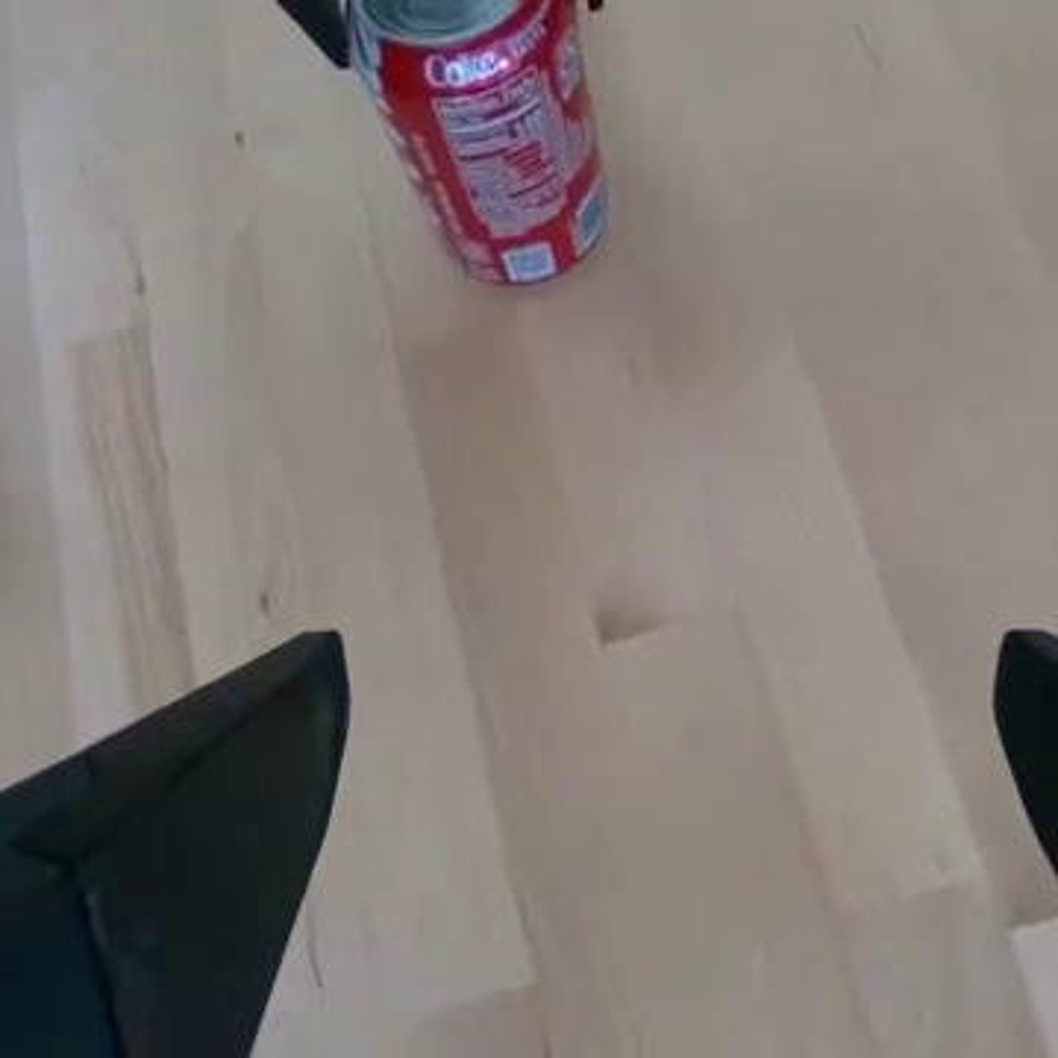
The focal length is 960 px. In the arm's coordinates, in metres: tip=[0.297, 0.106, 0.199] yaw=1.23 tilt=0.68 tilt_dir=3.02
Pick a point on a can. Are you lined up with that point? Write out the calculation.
Can: pixel (465, 63)
Where the gripper would land if it went straight down: (734, 782)
Gap right in the picture ≈ -0.060 m
Gap up in the picture ≈ 0.180 m
Picture right, in the arm's axes = (cos(yaw), sin(yaw)) = (cos(1.23), sin(1.23)) = (0.334, 0.942)
Picture up, in the arm's axes = (-sin(yaw), cos(yaw)) = (-0.942, 0.334)
Move = gap right * picture right + gap up * picture up = -0.060 * (0.334, 0.942) + 0.180 * (-0.942, 0.334) = (-0.190, 0.004) m
New position = tip + move = (0.297, 0.106) + (-0.190, 0.004) = (0.107, 0.110) m
Length of the move = sqrt((-0.190)^2 + 0.004^2) = 0.190 m
Lined up (within 0.02 m)? 0.190 >= 0.02, so no
